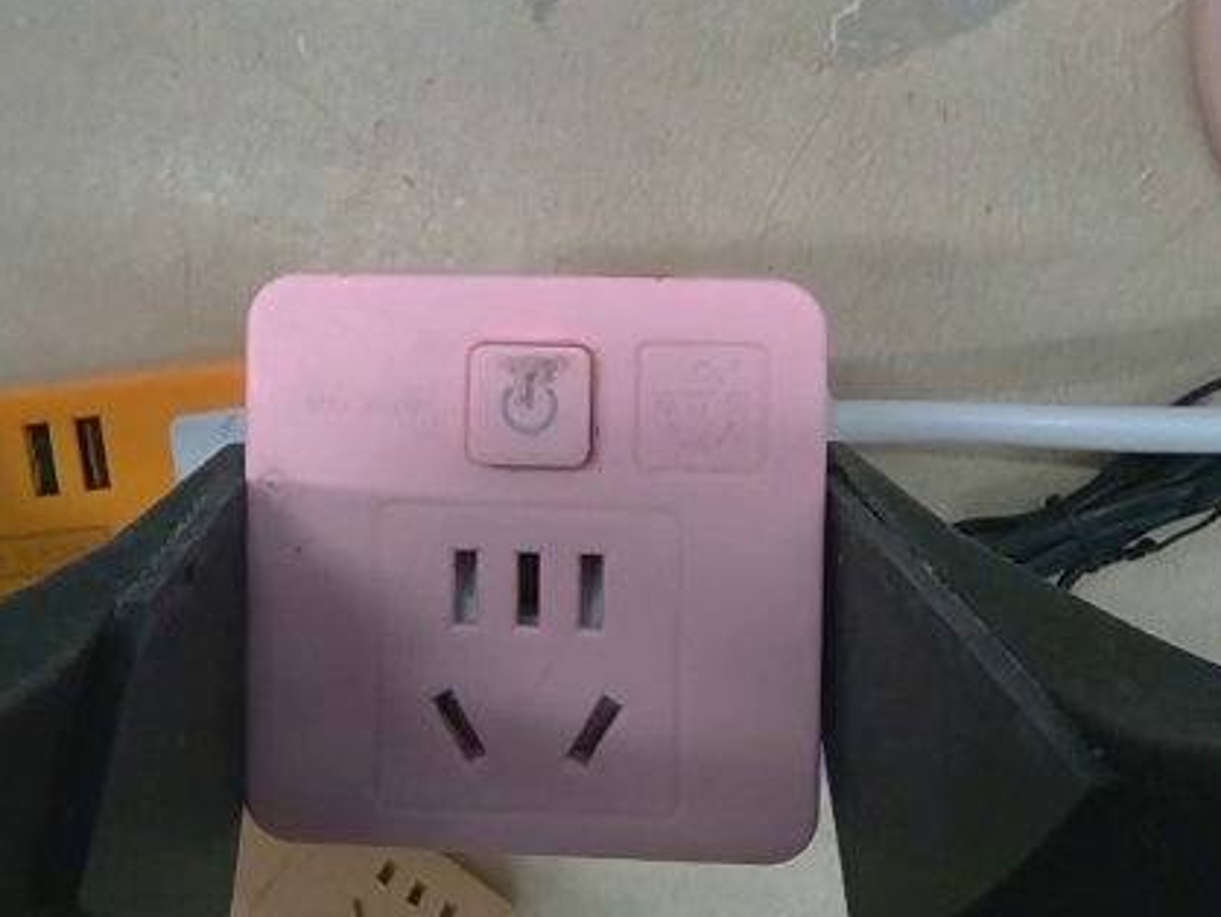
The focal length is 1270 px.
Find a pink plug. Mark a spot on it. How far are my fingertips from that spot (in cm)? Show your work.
Where the fingertips would meet: pixel (541, 506), depth ≈ 14.8 cm
Pink plug: pixel (530, 673), depth ≈ 12.2 cm
Ahead = object depth - fingertip depth = 12.2 - 14.8 = -2.6 cm
Right of the fingertips ≈ -0.1 cm
Down from the fingertips ≈ 1.2 cm
Straight-line distance = √(ahead² + right² + down²) = √((-2.6)² + (-0.1)² + 1.2²) = 2.9 cm
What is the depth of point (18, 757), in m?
0.077
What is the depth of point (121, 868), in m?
0.094
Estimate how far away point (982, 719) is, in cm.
8.9
